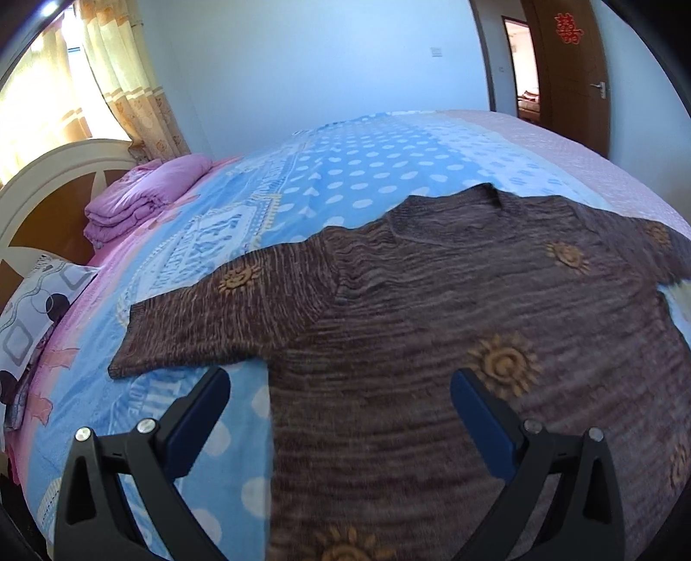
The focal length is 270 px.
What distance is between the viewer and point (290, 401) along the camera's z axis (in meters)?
0.173

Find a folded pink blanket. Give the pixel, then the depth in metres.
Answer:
[143, 203], 0.706 metres

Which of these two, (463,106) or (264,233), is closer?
(264,233)

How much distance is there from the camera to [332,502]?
118mm

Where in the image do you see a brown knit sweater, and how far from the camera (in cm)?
(432, 311), 19.8 cm

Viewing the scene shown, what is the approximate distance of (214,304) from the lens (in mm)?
268

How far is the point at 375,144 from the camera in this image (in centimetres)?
60.5

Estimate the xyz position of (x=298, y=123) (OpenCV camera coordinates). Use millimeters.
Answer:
(-309, -1376, 1789)

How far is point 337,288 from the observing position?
0.238m

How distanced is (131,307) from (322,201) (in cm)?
34.5

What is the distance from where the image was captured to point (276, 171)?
2.015ft

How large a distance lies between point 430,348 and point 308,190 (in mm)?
376

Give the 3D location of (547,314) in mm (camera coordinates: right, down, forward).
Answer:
(168, 16, 161)

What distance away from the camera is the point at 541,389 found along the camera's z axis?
12.6cm

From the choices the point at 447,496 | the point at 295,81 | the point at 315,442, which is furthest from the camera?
the point at 295,81

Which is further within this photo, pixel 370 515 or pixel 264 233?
pixel 264 233

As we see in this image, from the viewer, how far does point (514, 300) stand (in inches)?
7.10

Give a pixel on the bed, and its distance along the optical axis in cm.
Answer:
(367, 164), 50.5 cm

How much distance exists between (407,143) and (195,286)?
0.579 metres

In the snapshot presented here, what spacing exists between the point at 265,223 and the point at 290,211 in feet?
0.146

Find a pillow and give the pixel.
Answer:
(30,311)
